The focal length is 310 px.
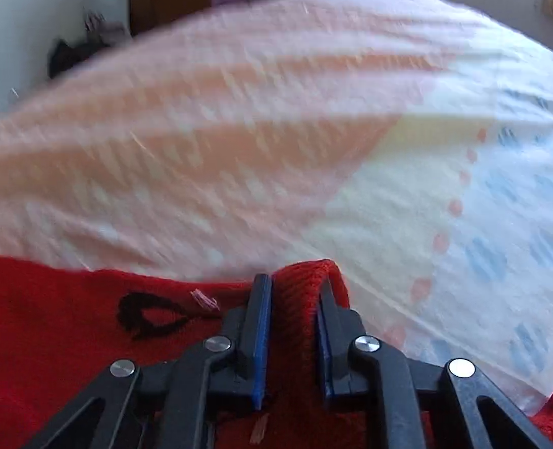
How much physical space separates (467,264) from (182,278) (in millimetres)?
132

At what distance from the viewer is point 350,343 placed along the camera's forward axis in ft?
0.251

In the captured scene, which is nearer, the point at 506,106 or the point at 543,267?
the point at 543,267

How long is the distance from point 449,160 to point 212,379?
18.6 centimetres

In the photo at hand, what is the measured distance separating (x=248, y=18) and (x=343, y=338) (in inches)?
15.04

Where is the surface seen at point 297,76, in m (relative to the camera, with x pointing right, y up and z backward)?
(0.016, 0.112, -0.218)

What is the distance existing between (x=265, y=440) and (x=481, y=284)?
0.118 meters

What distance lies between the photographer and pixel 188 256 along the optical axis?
13.2 centimetres

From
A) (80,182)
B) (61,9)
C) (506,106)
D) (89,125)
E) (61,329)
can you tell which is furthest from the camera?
(61,9)

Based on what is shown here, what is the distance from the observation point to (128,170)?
15.0 cm

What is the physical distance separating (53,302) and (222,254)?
8.5 centimetres

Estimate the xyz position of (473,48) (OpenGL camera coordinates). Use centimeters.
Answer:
(30.4, 26.6, -35.4)

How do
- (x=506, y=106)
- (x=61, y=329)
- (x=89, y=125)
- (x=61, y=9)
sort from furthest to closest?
(x=61, y=9), (x=506, y=106), (x=89, y=125), (x=61, y=329)

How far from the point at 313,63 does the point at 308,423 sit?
0.251 m

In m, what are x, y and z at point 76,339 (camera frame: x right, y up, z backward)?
(-0.086, -0.051, -0.109)

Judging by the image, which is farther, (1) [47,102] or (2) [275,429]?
(1) [47,102]

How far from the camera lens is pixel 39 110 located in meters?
0.190

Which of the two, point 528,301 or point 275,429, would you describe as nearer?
point 275,429

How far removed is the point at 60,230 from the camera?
0.434 ft

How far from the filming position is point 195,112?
0.179 metres

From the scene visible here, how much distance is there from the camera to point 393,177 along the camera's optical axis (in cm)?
16.6

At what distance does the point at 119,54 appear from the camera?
25.6 cm

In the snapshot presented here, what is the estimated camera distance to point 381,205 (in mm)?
154
